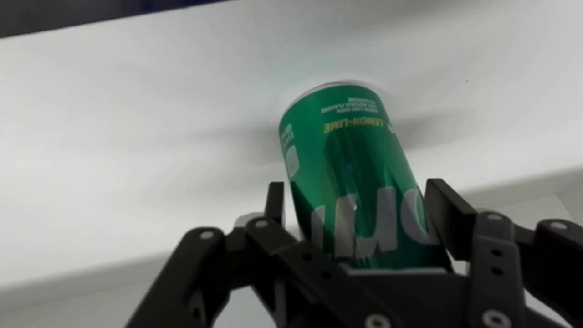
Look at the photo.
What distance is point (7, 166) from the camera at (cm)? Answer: 16.8
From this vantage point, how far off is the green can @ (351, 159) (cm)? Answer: 13.9
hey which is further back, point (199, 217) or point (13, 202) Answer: point (199, 217)
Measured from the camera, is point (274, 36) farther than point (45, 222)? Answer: no
